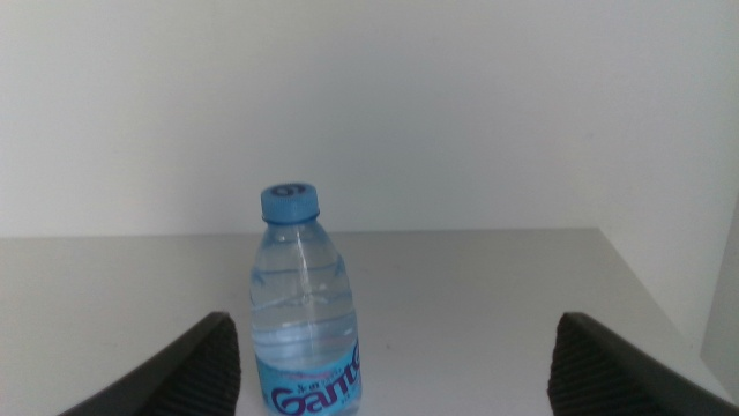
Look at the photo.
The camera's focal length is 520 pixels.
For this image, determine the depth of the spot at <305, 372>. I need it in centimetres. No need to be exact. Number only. 30
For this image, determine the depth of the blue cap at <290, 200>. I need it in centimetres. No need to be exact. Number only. 30
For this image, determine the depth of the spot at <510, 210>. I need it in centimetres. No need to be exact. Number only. 62
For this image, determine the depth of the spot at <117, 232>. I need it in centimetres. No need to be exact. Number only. 66
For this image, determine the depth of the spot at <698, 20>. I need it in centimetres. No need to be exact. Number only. 51
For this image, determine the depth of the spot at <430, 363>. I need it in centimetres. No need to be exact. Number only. 40
